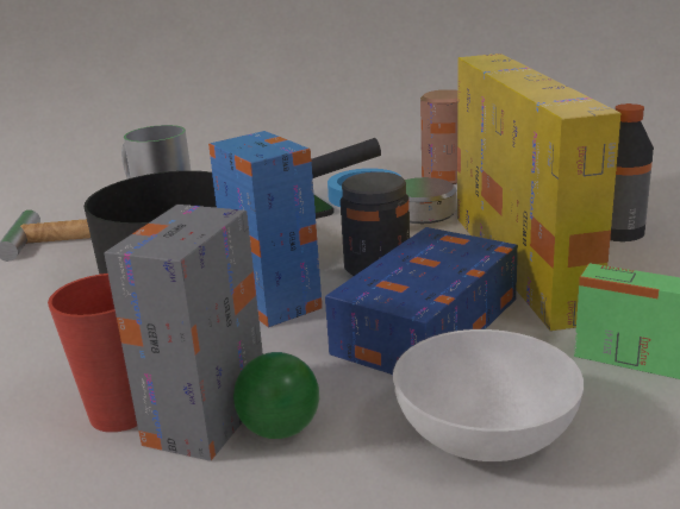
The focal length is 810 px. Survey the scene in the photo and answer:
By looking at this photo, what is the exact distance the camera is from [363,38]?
7.623 ft

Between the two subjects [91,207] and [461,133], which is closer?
[91,207]

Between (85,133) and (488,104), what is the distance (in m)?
0.936

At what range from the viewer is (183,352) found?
57.7cm

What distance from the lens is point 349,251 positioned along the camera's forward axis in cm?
87.6

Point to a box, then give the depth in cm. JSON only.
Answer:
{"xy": [636, 320], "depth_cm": 67.8}

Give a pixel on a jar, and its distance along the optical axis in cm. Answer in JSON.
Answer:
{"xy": [373, 218], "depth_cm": 84.5}

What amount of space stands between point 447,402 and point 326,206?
1.550 ft

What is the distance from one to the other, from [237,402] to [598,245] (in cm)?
35.2

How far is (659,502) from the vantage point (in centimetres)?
54.9

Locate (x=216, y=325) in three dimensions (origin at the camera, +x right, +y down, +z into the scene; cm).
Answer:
(-9.1, 5.2, 59.9)

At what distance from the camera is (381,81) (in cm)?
179.3

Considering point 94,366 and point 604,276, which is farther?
point 604,276

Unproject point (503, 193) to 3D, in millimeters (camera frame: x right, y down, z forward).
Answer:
(168, -63, 846)

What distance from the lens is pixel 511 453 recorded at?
22.03 inches

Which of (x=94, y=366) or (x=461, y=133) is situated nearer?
(x=94, y=366)

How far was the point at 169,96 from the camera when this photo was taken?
178.5 cm

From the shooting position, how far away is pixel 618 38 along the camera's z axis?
2.076m

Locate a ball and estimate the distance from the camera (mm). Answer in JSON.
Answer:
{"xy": [276, 395], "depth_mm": 598}

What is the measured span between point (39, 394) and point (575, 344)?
0.472 metres
